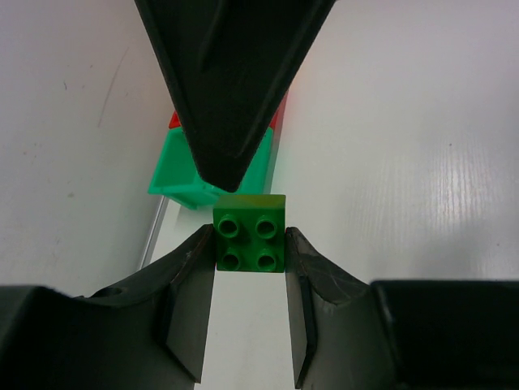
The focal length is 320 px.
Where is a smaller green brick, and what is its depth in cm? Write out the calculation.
Location: (249, 221)
Opposite edges: (248, 270), (249, 195)
Apparent span = √((249 - 248)² + (270 - 195)²) = 75 px
Actual span ≈ 3.4 cm
Distance = focal length × actual span / apparent span = 320 × 3.4 / 75 = 14.5 cm
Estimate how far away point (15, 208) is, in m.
0.452
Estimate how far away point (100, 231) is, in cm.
55.0
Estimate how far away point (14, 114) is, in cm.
45.6
